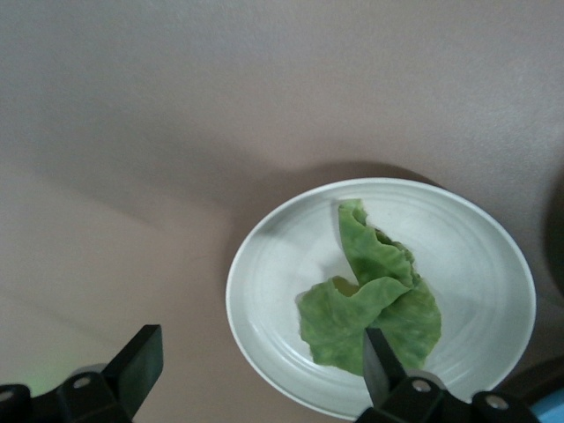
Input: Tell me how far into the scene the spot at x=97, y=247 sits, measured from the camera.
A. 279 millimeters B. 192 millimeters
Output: A
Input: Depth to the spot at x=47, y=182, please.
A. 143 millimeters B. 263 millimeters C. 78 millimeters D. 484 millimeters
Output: B
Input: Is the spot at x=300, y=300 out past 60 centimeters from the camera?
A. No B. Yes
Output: A
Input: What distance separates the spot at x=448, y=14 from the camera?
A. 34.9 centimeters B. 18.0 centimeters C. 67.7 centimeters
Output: B
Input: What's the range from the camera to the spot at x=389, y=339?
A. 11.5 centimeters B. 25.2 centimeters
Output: B
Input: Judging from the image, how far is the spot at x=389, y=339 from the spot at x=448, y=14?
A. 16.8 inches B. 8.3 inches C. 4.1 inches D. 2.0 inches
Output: B
